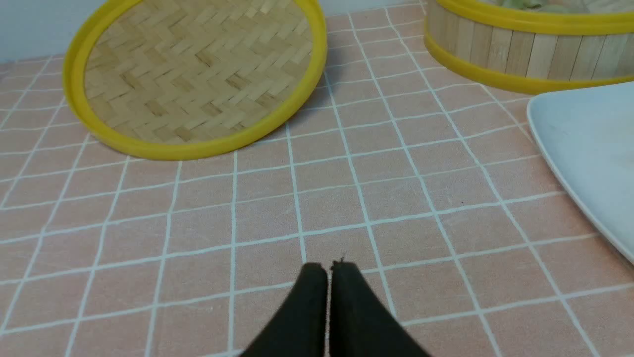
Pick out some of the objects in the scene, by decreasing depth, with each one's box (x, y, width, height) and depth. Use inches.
1. yellow woven bamboo lid: [64, 0, 262, 159], 18.1 in
2. yellow bamboo steamer basket: [424, 0, 210, 94], 16.2 in
3. white plate: [527, 82, 107, 181], 13.8 in

